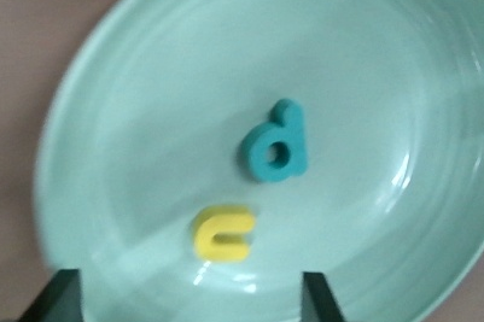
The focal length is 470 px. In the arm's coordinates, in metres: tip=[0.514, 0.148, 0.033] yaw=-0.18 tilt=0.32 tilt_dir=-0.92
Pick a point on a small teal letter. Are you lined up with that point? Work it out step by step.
Small teal letter: pixel (274, 147)
Where the gripper would land: (179, 240)
Offset right in the image ≈ 0.041 m
Offset up in the image ≈ 0.037 m
Image right, in the arm's axes = (cos(yaw), sin(yaw)) = (cos(-0.18), sin(-0.18)) = (0.984, -0.179)
Image up, in the arm's axes = (-sin(yaw), cos(yaw)) = (0.179, 0.984)
Move = offset right × image right + offset up × image up = 0.041 × (0.984, -0.179) + 0.037 × (0.179, 0.984) = (0.047, 0.029) m
New position = tip + move = (0.514, 0.148) + (0.047, 0.029) = (0.561, 0.177) m
Length of the move = √(0.047² + 0.029²) = 0.055 m
Lined up (within 0.02 m)? 0.055 ≥ 0.02, so no
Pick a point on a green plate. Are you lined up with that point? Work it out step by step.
Green plate: pixel (351, 15)
Where the gripper would land: (179, 240)
Offset right in the image ≈ 0.071 m
Offset up in the image ≈ 0.089 m
Image right, in the arm's axes = (cos(yaw), sin(yaw)) = (cos(-0.18), sin(-0.18)) = (0.984, -0.179)
Image up, in the arm's axes = (-sin(yaw), cos(yaw)) = (0.179, 0.984)
Move = offset right × image right + offset up × image up = 0.071 × (0.984, -0.179) + 0.089 × (0.179, 0.984) = (0.086, 0.075) m
New position = tip + move = (0.514, 0.148) + (0.086, 0.075) = (0.600, 0.223) m
Length of the move = √(0.086² + 0.075²) = 0.114 m
Lined up (within 0.02 m)? 0.114 ≥ 0.02, so no
